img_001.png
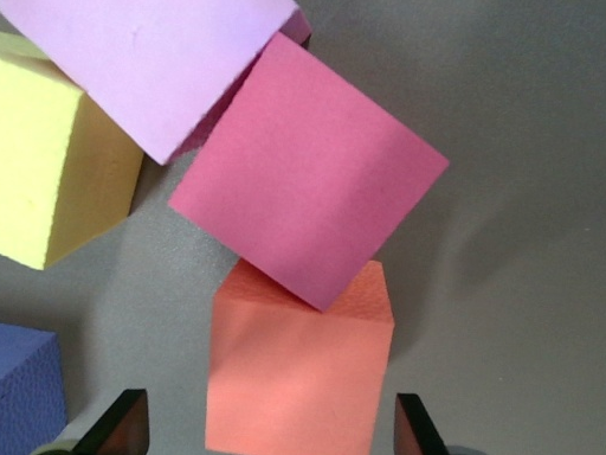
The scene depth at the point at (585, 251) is 19 cm.
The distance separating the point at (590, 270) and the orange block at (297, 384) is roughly 13 cm.
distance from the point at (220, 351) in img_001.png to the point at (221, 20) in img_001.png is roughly 10 cm
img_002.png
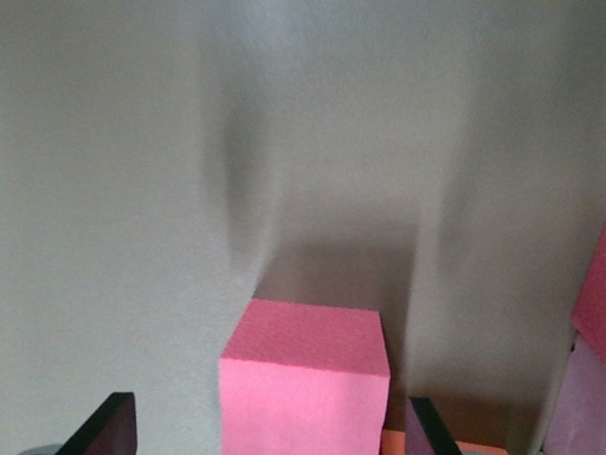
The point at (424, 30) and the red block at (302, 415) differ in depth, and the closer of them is the red block at (302, 415).
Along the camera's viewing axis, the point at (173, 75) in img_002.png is 19 cm out.
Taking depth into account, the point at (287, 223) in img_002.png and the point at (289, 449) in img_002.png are 9 cm apart.
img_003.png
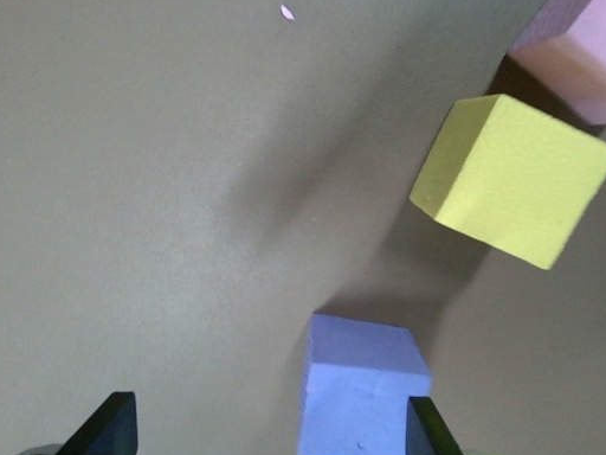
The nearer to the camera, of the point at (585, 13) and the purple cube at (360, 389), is the point at (585, 13).
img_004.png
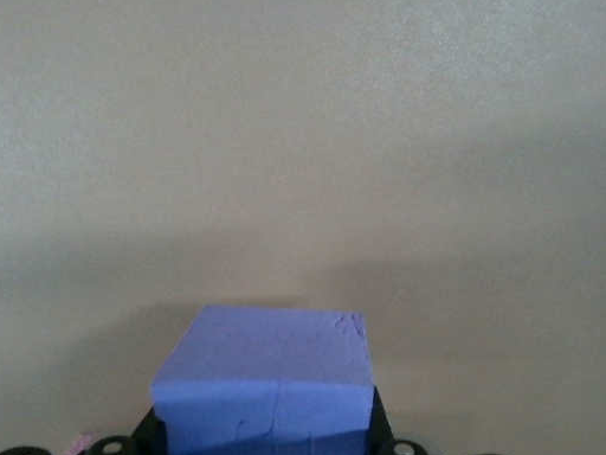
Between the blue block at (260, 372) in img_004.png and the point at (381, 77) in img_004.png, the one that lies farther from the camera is the point at (381, 77) in img_004.png.
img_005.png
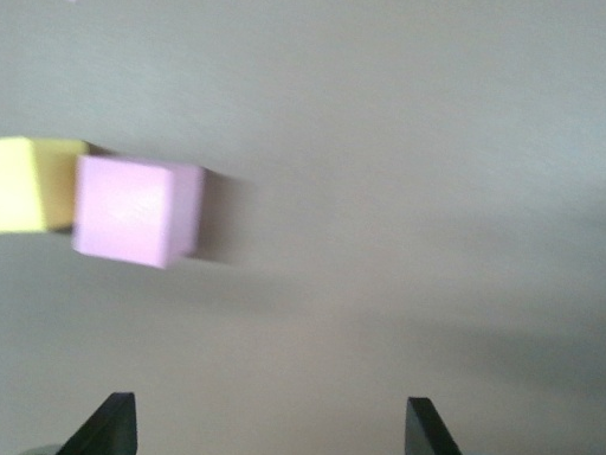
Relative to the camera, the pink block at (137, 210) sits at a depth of 29 cm.
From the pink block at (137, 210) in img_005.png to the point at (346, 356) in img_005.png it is 19 cm.
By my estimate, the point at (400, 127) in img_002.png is 19 cm from the camera.
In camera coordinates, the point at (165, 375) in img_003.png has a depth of 30 cm.
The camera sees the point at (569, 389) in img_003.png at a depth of 29 cm.
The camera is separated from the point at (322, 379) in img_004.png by 13 cm.
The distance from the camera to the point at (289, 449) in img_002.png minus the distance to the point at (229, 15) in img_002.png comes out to -3 cm.
